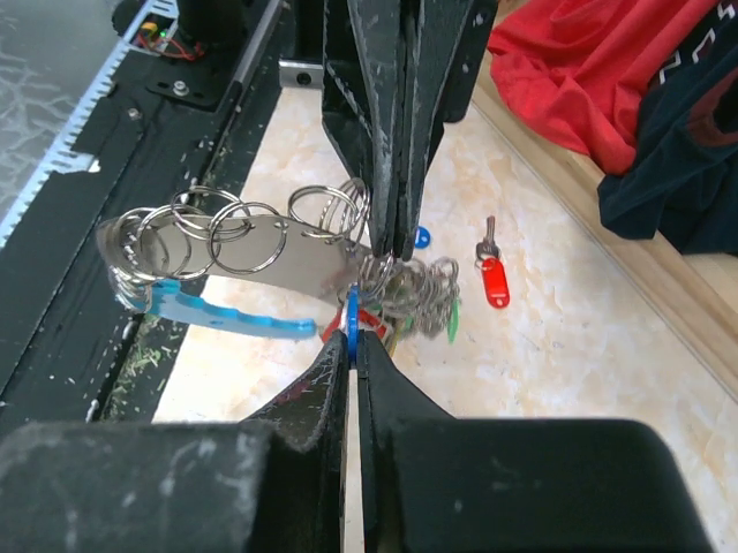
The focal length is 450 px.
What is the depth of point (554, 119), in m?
0.42
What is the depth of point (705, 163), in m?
0.27
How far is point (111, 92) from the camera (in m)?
0.42
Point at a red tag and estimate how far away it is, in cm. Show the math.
Pixel: (492, 271)
Edges: (490, 258), (499, 308)
Size in the image = sqrt((499 - 490)^2 + (308 - 258)^2) = 51 px
Actual size ≈ 4.8 cm
Distance = focal length * actual size / size in the image = 450 * 4.8 / 51 = 42.4 cm
